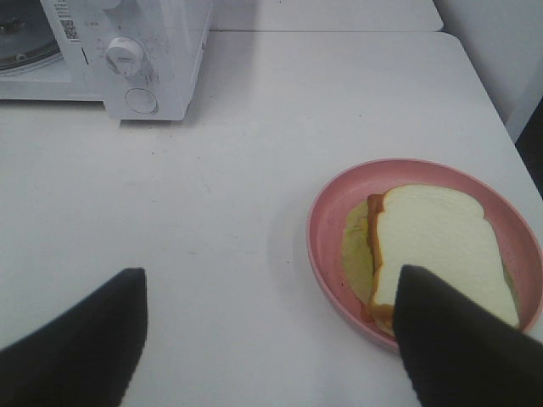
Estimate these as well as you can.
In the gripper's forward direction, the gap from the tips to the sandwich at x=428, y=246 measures 21.2 cm.
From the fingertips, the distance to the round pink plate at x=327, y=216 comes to 30.6 cm.
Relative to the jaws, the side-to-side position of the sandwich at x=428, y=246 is 13.7 cm to the right.
